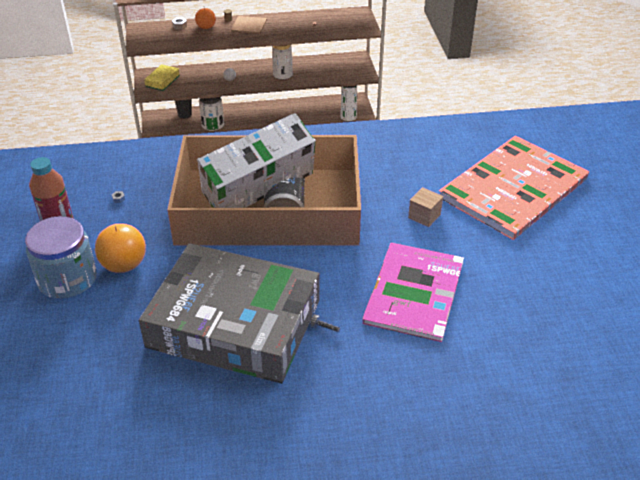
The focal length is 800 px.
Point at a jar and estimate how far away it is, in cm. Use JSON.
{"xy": [60, 257], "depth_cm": 115.5}
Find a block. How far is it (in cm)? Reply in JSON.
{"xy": [425, 207], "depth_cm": 130.7}
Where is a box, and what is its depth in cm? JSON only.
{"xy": [232, 312], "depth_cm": 110.8}
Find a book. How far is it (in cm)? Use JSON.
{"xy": [513, 186], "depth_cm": 138.3}
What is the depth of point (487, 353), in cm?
113.1
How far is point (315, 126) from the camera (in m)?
1.545
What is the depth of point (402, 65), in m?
3.552
